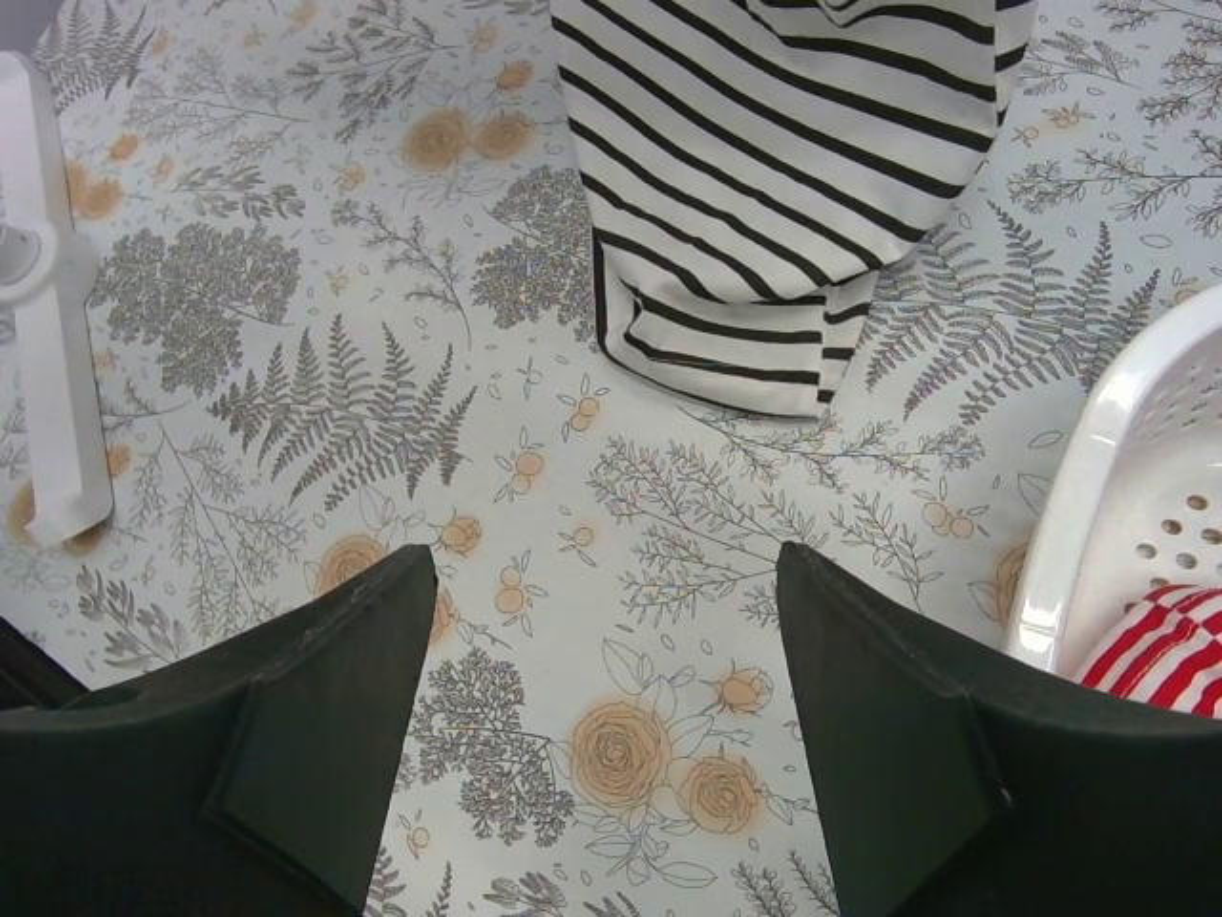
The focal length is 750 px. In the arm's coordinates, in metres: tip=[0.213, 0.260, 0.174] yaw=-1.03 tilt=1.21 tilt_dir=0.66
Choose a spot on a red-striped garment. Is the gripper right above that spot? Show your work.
Red-striped garment: at (1159, 658)
Spot straight below the gripper: (728, 638)
Gap right in the picture ≈ 0.134 m
Gap up in the picture ≈ -0.013 m
Picture right, in the arm's axes = (cos(yaw), sin(yaw)) = (cos(-1.03), sin(-1.03)) = (0.515, -0.857)
Picture up, in the arm's axes = (-sin(yaw), cos(yaw)) = (0.857, 0.515)
Move = gap right × picture right + gap up × picture up = 0.134 × (0.515, -0.857) + (-0.013) × (0.857, 0.515) = (0.058, -0.122) m
Goal = tip + move = (0.213, 0.260) + (0.058, -0.122) = (0.271, 0.138) m
Distance to move = √(0.058² + (-0.122)²) = 0.135 m
Lined up (within 0.02 m)? 0.135 ≥ 0.02, so no
